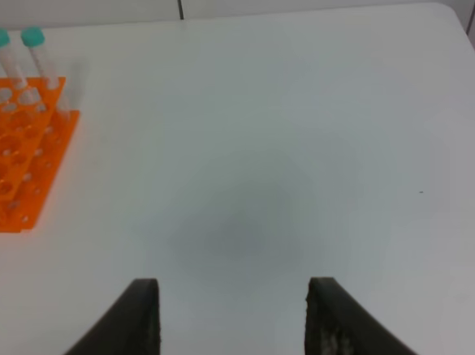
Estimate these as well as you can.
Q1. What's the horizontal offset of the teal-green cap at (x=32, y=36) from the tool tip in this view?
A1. Roughly 16.4 cm left.

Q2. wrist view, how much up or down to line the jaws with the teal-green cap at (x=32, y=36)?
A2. 2.3 cm up relative to the gripper axis.

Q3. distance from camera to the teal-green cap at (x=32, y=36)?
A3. 46.9 cm or so.

